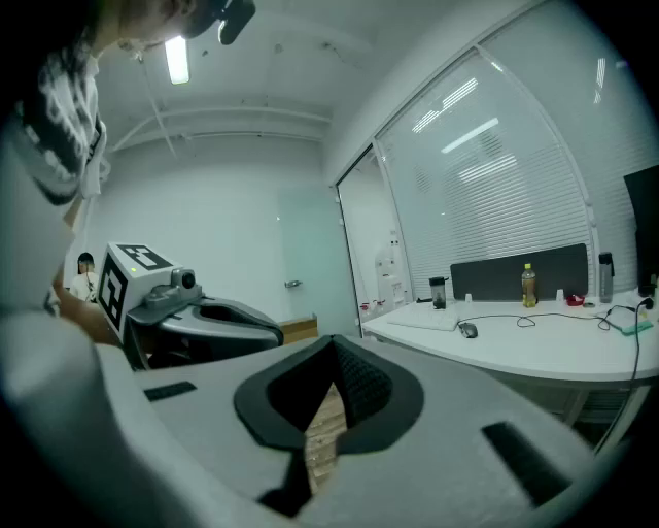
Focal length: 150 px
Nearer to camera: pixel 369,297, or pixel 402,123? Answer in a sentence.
Between pixel 402,123 and pixel 369,297, the nearer to the camera turns out to be pixel 402,123.
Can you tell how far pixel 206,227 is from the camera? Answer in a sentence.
Measured from the camera, pixel 206,227 is 5.5 ft away.
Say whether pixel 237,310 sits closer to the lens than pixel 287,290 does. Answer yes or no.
yes
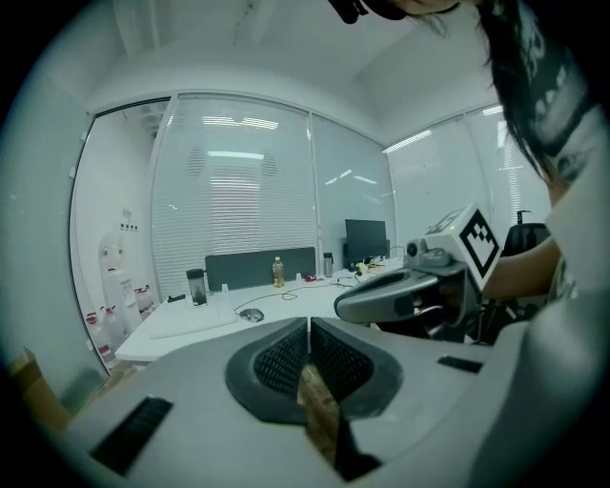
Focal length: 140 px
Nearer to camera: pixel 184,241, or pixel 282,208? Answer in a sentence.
Between pixel 282,208 and pixel 184,241, the nearer to the camera turns out to be pixel 184,241.
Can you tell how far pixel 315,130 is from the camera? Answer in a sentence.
Measured from the camera, pixel 315,130 is 4.1 ft away.
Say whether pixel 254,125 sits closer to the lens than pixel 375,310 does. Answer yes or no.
no
